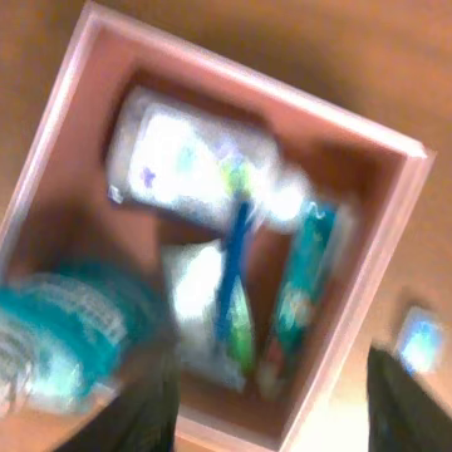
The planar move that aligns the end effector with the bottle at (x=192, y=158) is 4 cm left and 0 cm up.
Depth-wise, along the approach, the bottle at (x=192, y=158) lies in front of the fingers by 18 cm.
